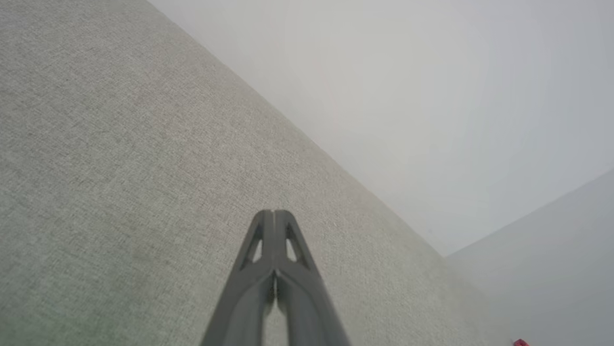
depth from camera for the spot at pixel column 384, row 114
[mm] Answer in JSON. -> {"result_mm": 646}
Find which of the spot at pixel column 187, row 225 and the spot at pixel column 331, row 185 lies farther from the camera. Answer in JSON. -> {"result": "spot at pixel column 331, row 185"}
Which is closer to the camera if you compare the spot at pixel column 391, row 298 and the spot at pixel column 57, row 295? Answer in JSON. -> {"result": "spot at pixel column 57, row 295"}
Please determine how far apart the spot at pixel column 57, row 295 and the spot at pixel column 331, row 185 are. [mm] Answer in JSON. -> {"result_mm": 287}
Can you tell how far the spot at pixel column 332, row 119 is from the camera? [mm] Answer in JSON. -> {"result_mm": 653}
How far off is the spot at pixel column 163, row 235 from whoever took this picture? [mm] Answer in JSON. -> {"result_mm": 179}
